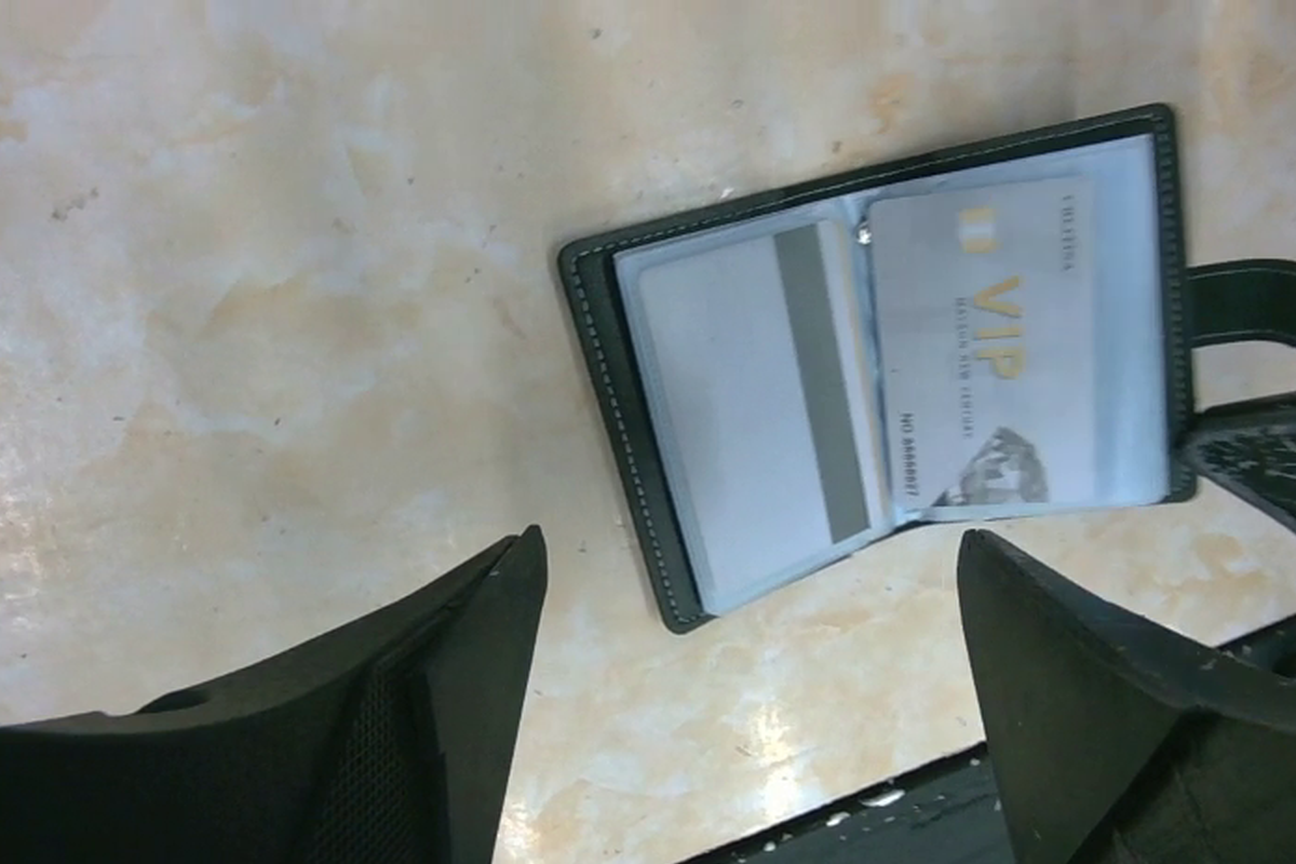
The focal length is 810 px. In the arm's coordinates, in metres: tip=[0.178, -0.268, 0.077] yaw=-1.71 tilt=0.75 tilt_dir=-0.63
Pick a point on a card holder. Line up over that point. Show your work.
Card holder: at (891, 336)
Spot straight below the gripper: (654, 476)
Offset right in the picture: about 0.064 m
Offset up in the picture: about 0.033 m
Picture right, in the arm's axes = (cos(yaw), sin(yaw)) = (cos(-1.71), sin(-1.71)) = (-0.139, -0.990)
Picture up, in the arm's axes = (-sin(yaw), cos(yaw)) = (0.990, -0.139)
Move = offset right * picture right + offset up * picture up = 0.064 * (-0.139, -0.990) + 0.033 * (0.990, -0.139) = (0.024, -0.068) m
New position = tip + move = (0.178, -0.268) + (0.024, -0.068) = (0.202, -0.336) m
Distance to move = sqrt(0.024^2 + (-0.068)^2) = 0.072 m
Already lined up (within 0.02 m)? 0.072 >= 0.02, so no
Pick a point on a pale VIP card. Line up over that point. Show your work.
Pale VIP card: at (980, 250)
Spot straight below the gripper: (654, 476)
Offset right in the picture: about 0.080 m
Offset up in the picture: about 0.056 m
Picture right, in the arm's axes = (cos(yaw), sin(yaw)) = (cos(-1.71), sin(-1.71)) = (-0.139, -0.990)
Picture up, in the arm's axes = (-sin(yaw), cos(yaw)) = (0.990, -0.139)
Move = offset right * picture right + offset up * picture up = 0.080 * (-0.139, -0.990) + 0.056 * (0.990, -0.139) = (0.044, -0.087) m
New position = tip + move = (0.178, -0.268) + (0.044, -0.087) = (0.222, -0.355) m
Distance to move = sqrt(0.044^2 + (-0.087)^2) = 0.097 m
Already lined up (within 0.02 m)? 0.097 >= 0.02, so no
